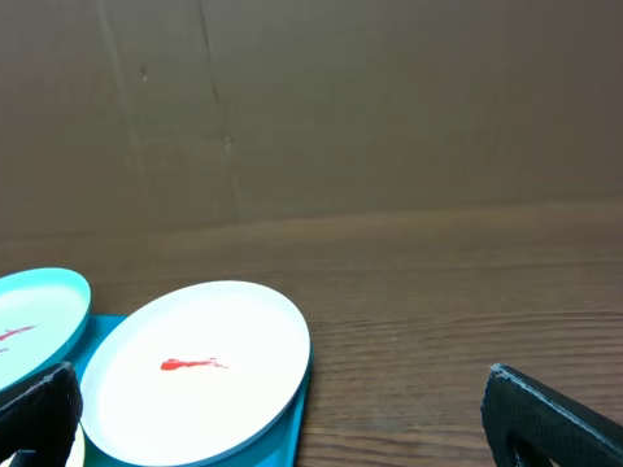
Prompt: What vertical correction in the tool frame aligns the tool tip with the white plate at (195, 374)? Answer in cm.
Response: Down: 17.4 cm.

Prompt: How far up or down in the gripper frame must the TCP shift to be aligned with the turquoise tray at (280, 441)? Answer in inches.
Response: Down: 6.8 in.

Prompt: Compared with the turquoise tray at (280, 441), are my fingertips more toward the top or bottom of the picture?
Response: Top.

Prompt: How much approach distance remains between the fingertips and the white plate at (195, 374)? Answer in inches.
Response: ~7.4 in.

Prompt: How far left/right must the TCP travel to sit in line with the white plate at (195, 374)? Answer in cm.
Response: Left: 6.9 cm.

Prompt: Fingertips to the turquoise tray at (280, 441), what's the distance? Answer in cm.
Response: ~21.2 cm.

